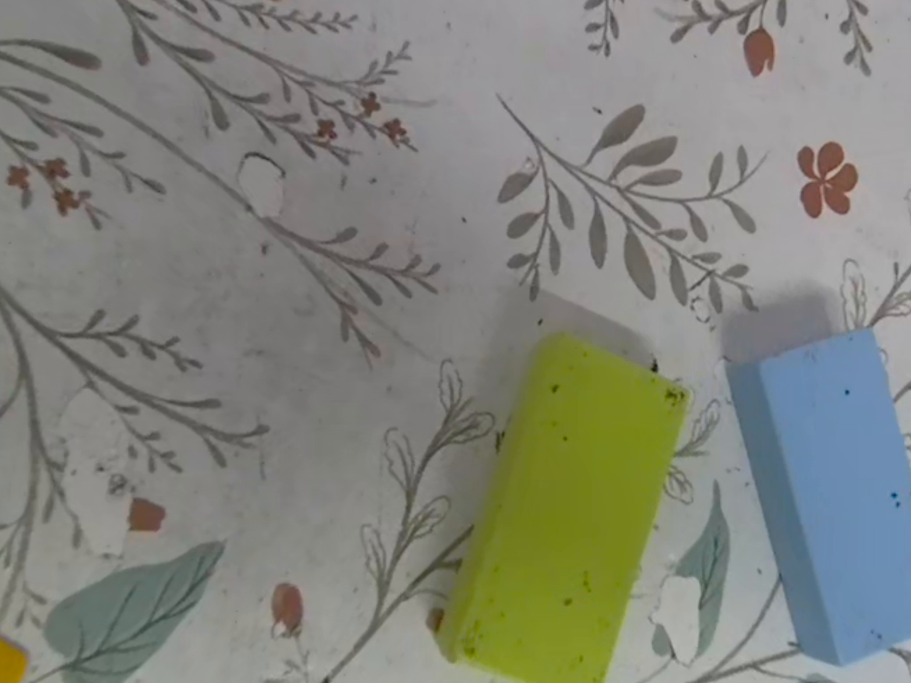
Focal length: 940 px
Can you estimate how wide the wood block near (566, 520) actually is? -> 3.2 cm
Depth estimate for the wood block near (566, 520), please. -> 17.6 cm
